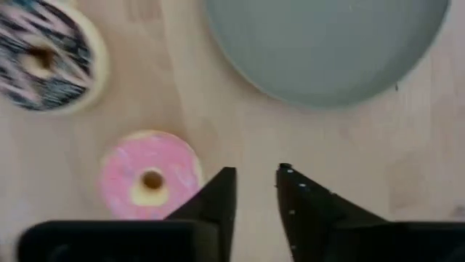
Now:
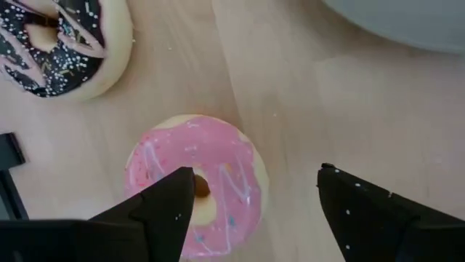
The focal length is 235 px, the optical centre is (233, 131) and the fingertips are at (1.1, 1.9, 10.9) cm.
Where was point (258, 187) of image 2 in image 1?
[197, 180]
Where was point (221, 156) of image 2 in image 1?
[175, 160]
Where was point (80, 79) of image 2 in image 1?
[66, 100]
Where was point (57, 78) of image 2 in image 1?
[47, 98]
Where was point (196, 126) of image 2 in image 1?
[157, 139]
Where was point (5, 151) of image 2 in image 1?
out of view
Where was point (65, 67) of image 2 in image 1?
[56, 91]
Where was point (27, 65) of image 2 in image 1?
[21, 86]
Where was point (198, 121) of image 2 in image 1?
[158, 136]
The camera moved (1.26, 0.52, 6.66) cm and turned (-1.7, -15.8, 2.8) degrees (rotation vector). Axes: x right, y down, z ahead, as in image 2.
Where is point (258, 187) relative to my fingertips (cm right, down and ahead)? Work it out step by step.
In image 1: (197, 180)
Lens distortion: small
Without the rotation = (197, 180) rotated by (1.7, 15.8, -2.8) degrees = (264, 173)
Shift in y = 173 - 187 = -14 px
Pixels from centre = 173 - 131 = 42 px
Depth = (focal length * move down - pixels from centre * move ahead) / shift = (235 * 0.52 - 42 * 6.66) / (-14) = (122.2 - 279.72) / (-14) = -157.52 / (-14) = 11.3 cm
Right of the camera = (x - centre x) * depth / focal length = (258 - 233) * 11.3 / 235 = 1.2 cm
Down from the camera = (y - centre y) * depth / focal length = (187 - 131) * 11.3 / 235 = 2.7 cm
From the fingertips = (right, down, depth) - fingertips = (1.2, 2.7, 11.3) - (1.1, 1.9, 10.9) = (0.1, 0.8, 0.4) cm
Would the fingertips close on that exact spot? yes
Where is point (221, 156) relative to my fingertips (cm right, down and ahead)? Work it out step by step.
In image 1: (175, 160)
Lens distortion: small
Without the rotation = (175, 160) rotated by (1.7, 15.8, -2.8) degrees = (242, 153)
Shift in x = 242 - 221 = 21 px
Pixels from centre = 242 - 233 = 9 px
Depth = (focal length * move right - pixels from centre * move ahead) / shift = (235 * 1.26 - 9 * 6.66) / 21 = (296.1 - 59.94) / 21 = 236.16 / 21 = 11.2 cm
Right of the camera = (x - centre x) * depth / focal length = (221 - 233) * 11.2 / 235 = -0.6 cm
Down from the camera = (y - centre y) * depth / focal length = (156 - 131) * 11.2 / 235 = 1.2 cm
From the fingertips = (right, down, depth) - fingertips = (-0.6, 1.2, 11.2) - (1.1, 1.9, 10.9) = (-1.7, -0.7, 0.3) cm
Would the fingertips close on that exact spot? maybe
